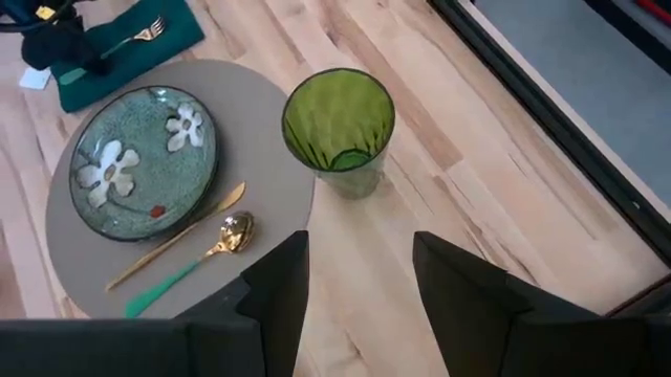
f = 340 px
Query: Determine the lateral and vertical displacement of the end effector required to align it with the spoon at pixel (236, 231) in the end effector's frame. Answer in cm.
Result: left 12.6 cm / down 13.2 cm
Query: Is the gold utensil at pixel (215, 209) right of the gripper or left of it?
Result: left
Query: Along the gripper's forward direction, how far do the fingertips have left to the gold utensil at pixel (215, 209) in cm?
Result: about 30.1 cm
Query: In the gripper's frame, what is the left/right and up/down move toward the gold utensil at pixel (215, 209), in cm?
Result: left 16.3 cm / down 12.1 cm
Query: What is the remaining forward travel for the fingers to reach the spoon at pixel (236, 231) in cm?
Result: about 26.2 cm
